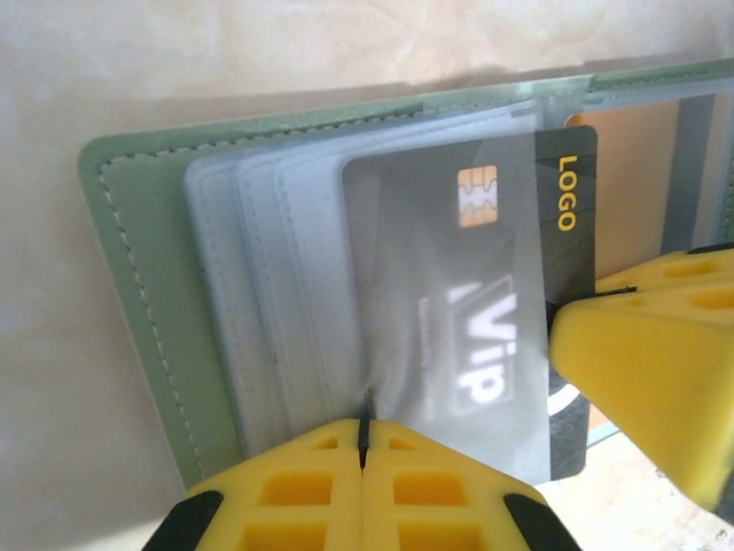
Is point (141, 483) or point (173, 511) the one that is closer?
point (173, 511)

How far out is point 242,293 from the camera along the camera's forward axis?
78 mm

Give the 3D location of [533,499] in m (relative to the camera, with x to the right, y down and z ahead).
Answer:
(0.024, 0.031, 0.062)

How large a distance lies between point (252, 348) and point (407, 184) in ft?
0.134

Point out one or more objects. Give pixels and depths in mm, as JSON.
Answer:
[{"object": "black credit card", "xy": [568, 207], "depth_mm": 94}, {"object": "card holder", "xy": [126, 253], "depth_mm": 72}]

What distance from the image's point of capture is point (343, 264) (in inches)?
3.24

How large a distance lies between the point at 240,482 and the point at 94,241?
4.3cm

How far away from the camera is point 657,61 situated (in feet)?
0.363

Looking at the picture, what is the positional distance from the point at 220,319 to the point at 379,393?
0.035 meters

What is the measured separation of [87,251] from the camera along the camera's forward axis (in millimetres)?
70

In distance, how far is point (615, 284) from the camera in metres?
0.106

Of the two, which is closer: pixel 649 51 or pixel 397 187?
pixel 397 187

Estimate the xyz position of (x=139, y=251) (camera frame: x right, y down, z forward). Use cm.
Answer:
(-3.5, -0.4, 7.2)

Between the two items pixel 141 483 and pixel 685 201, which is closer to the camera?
pixel 141 483

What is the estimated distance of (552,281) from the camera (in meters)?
0.098

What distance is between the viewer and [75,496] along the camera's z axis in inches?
3.13

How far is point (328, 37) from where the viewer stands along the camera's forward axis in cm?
7.7

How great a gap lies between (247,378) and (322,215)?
0.107 feet
